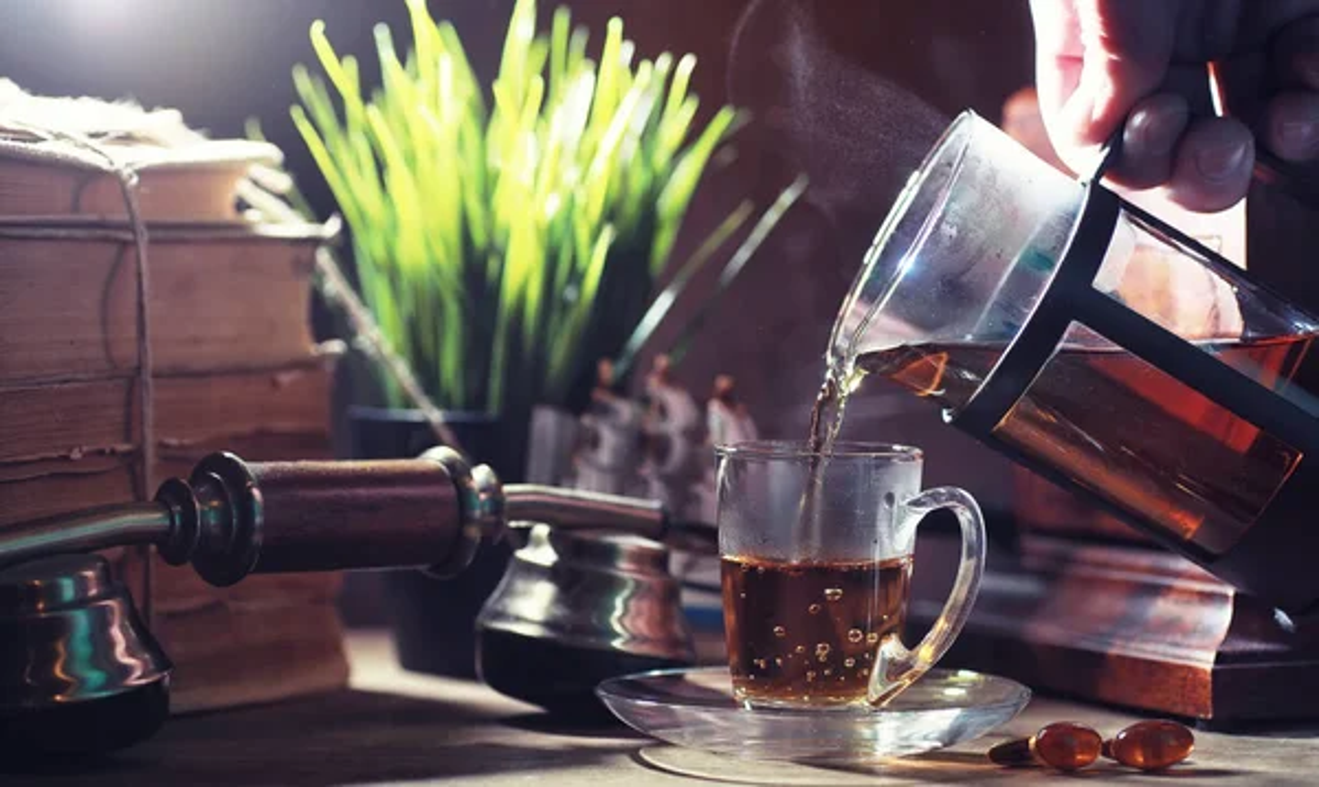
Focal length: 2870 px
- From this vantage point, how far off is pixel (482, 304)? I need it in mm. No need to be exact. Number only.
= 1172
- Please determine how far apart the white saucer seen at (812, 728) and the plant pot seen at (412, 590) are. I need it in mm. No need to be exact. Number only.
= 281
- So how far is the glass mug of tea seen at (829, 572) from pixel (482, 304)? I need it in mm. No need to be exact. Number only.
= 269
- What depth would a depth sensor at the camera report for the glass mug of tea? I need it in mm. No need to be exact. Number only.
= 956
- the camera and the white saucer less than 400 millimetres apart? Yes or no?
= no
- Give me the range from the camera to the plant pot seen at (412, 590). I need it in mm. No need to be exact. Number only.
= 1150
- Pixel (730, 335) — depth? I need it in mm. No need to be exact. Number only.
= 1295
